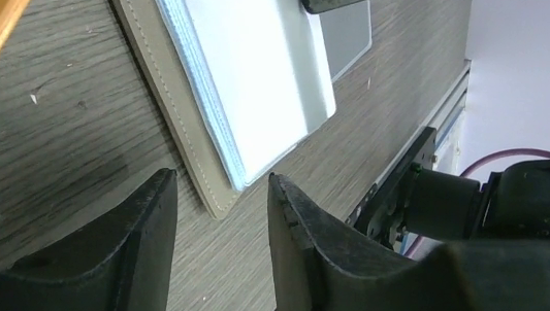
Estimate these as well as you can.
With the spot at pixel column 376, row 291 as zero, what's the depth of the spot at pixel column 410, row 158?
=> 0.398 meters
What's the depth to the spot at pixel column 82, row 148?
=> 0.126 meters
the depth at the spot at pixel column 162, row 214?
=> 0.115 meters
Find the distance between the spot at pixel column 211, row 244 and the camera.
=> 0.197 meters
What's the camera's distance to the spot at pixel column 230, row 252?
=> 0.212 meters
